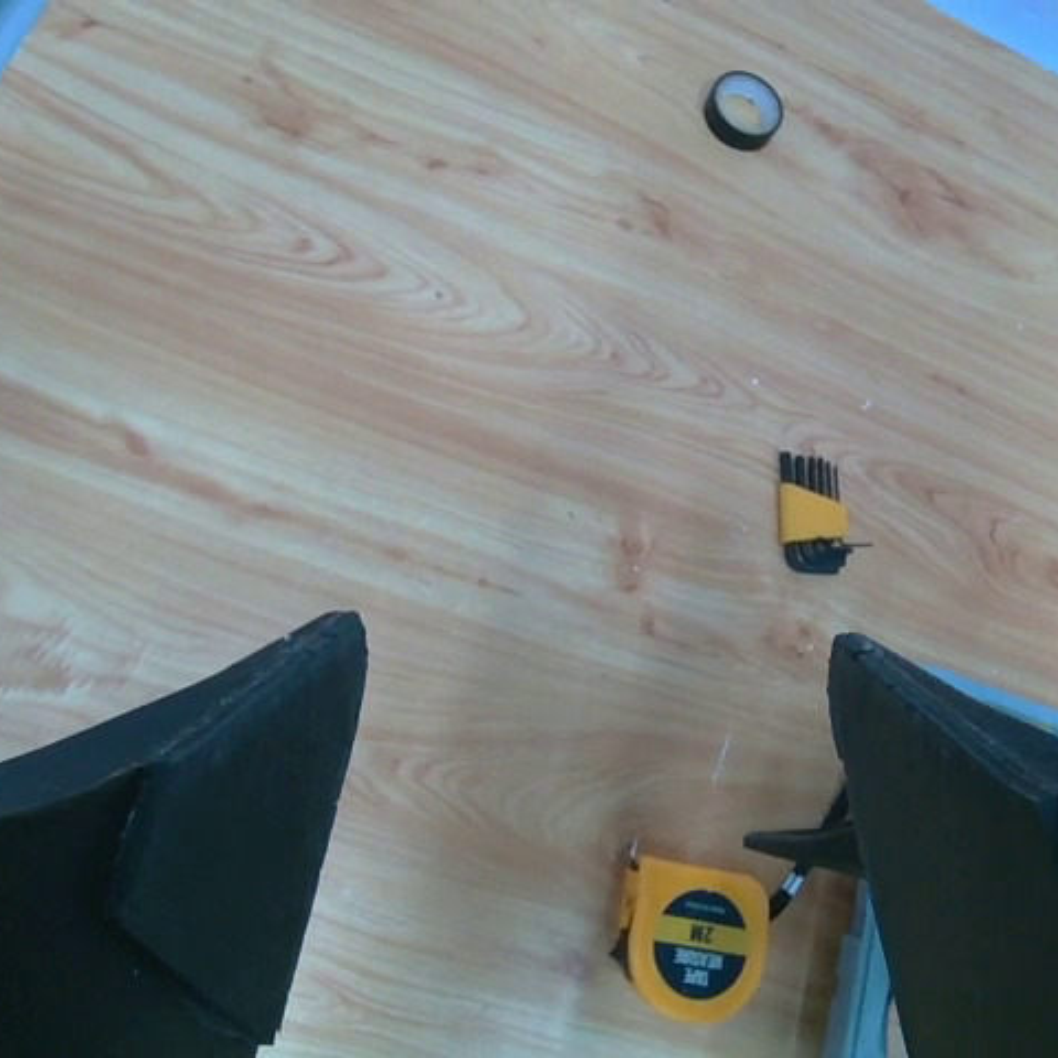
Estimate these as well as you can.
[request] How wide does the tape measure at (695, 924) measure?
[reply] About 60 millimetres.
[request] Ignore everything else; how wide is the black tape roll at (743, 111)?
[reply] Around 42 millimetres, I'd say.
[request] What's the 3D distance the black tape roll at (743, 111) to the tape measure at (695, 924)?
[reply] The distance is about 410 millimetres.
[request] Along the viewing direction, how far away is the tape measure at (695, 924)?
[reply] Estimated at 336 millimetres.
